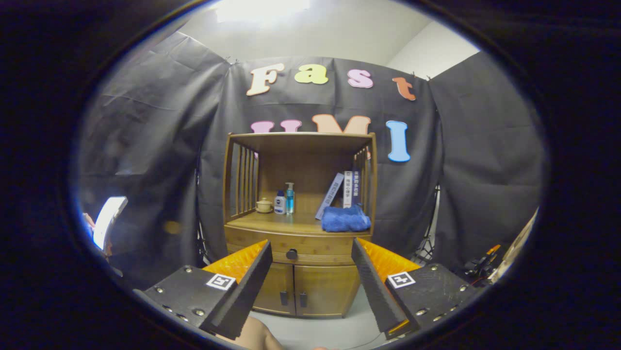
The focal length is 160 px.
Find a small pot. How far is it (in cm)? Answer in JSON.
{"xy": [264, 204], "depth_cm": 77.5}
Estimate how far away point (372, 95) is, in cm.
92.4
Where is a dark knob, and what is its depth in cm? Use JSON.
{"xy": [292, 254], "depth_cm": 47.3}
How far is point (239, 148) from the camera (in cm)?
64.1
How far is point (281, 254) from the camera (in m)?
0.497
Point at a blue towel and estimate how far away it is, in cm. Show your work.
Position in the image: (341, 219)
Edge pixels: (322, 218), (369, 218)
Size in the image = 369 - 322 = 47 px
Actual size ≈ 16.4 cm
Distance from the camera = focal length × actual size / size in the image = 160 × 16.4 / 47 = 55.8 cm
